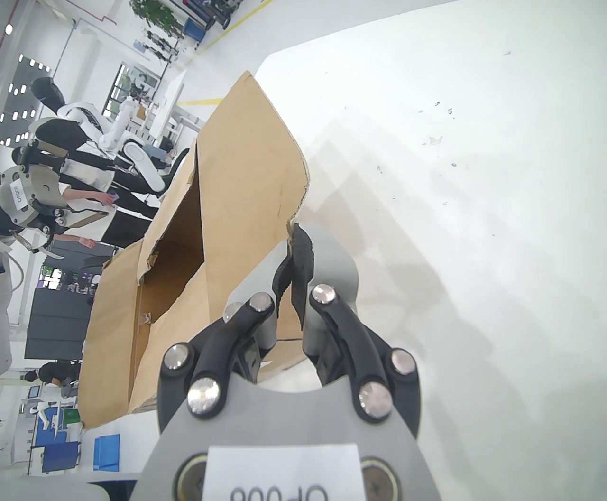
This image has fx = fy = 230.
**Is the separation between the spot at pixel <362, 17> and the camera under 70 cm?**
no

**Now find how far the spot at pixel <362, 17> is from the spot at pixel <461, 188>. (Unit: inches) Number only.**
70.0

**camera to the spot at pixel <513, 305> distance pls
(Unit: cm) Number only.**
15.4

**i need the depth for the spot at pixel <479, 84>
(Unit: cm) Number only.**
20.5

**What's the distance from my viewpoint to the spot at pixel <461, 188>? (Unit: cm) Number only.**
19.9

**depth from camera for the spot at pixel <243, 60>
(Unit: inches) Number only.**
106.7

